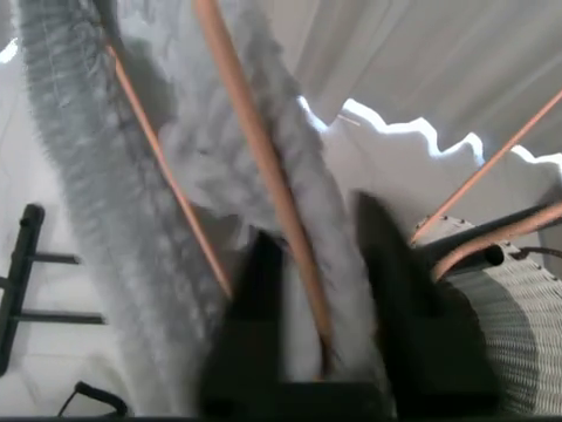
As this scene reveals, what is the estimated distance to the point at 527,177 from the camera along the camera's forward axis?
4.607 ft

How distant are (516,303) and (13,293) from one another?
1.178 metres

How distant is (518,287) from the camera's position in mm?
820

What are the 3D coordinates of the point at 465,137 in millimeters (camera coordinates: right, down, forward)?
(641, -255, 1298)

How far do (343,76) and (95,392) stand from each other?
102.7 centimetres

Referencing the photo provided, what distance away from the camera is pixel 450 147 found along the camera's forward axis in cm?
133.5

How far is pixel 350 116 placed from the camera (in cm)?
129.5

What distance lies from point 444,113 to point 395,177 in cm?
25.6

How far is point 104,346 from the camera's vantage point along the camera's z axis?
0.945m

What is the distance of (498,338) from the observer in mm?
937

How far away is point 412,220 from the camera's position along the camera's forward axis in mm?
1241

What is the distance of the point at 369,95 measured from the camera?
1.171 metres

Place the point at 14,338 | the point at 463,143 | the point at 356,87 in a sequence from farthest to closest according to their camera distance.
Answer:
the point at 463,143 > the point at 356,87 > the point at 14,338

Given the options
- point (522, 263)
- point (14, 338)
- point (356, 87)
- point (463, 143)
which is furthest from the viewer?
point (463, 143)

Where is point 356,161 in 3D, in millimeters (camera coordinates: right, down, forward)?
(250, -166, 1256)

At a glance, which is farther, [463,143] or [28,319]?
[463,143]

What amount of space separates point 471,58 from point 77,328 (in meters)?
1.205

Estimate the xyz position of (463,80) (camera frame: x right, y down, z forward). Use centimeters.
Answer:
(51.2, -36.8, 104.8)

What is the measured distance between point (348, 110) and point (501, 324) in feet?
2.586

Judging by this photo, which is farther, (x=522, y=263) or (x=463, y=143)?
(x=463, y=143)

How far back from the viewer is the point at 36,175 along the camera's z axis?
1019 millimetres

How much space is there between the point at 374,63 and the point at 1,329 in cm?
112.8

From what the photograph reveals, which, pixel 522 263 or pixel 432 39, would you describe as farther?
pixel 432 39
